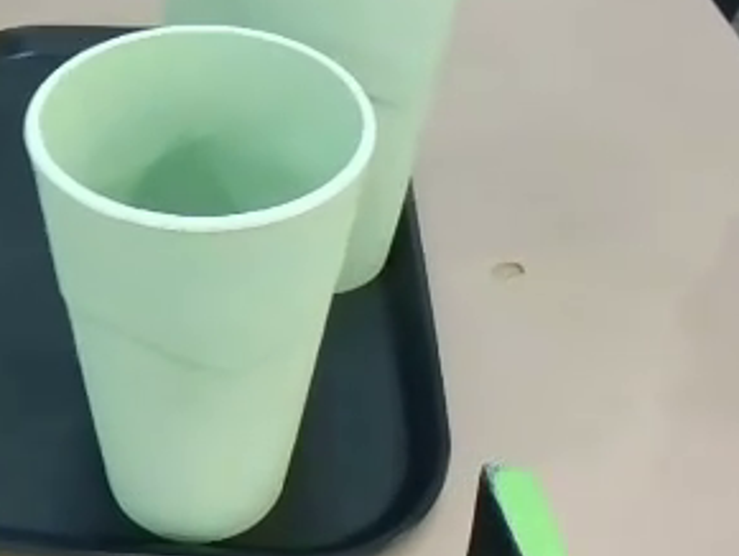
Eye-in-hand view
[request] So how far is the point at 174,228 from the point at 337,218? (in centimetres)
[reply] roughly 4.2 cm
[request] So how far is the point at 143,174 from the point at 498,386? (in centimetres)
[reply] roughly 18.1 cm
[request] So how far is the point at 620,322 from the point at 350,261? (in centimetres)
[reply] roughly 13.1 cm
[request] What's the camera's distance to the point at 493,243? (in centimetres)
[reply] Maybe 44.6 cm.
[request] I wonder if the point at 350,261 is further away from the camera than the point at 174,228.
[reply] yes
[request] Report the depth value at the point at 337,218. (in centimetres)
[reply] Roughly 21.8 cm from the viewpoint.
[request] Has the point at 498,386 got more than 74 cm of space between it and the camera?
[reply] no
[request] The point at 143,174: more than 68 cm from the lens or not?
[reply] no
